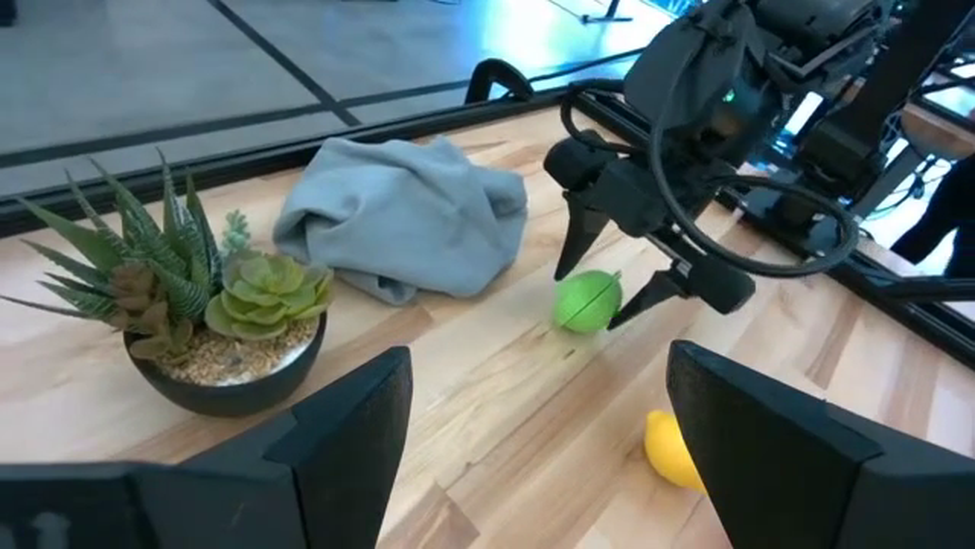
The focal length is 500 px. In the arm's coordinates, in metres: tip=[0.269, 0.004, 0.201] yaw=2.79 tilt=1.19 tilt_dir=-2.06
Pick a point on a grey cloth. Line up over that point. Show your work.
Grey cloth: at (407, 214)
Where the gripper would land: below the picture
Gap right in the picture ≈ -0.028 m
Gap up in the picture ≈ 0.254 m
Picture right, in the arm's axes = (cos(yaw), sin(yaw)) = (cos(2.79), sin(2.79)) = (-0.939, 0.344)
Picture up, in the arm's axes = (-sin(yaw), cos(yaw)) = (-0.344, -0.939)
Move = gap right × picture right + gap up × picture up = -0.028 × (-0.939, 0.344) + 0.254 × (-0.344, -0.939) = (-0.061, -0.248) m
Target = tip + move = (0.269, 0.004) + (-0.061, -0.248) = (0.208, -0.244) m
Length of the move = √((-0.061)² + (-0.248)²) = 0.255 m
Lined up already (within 0.02 m)? 0.255 ≥ 0.02, so no
